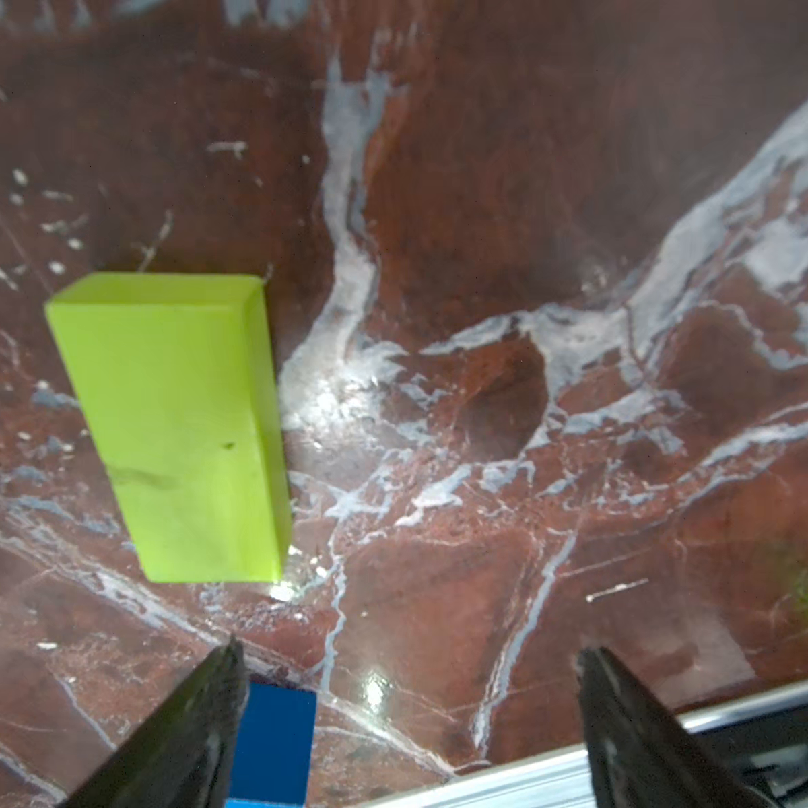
In a per-half count of items, which half's total, left or right, does the lime block seen at (174, 425) not add to? Answer: right
If the gripper traveled in a straight line from the camera to each object, which trip would be shorter, the lime block seen at (174, 425) or the dark blue block seen at (275, 735)? Answer: the lime block
When listing objects in order starting from the image's left edge, does the lime block seen at (174, 425) come before or after the gripper? Answer: before
If the lime block seen at (174, 425) were perfectly sharp in this shot, would any blur on the dark blue block seen at (275, 735) come from it being in front of the focus or behind the focus? Answer: behind the focus
Assuming x increases rightward, does the dark blue block seen at (275, 735) have a larger x-coordinate than the image's centre pixel? Answer: no
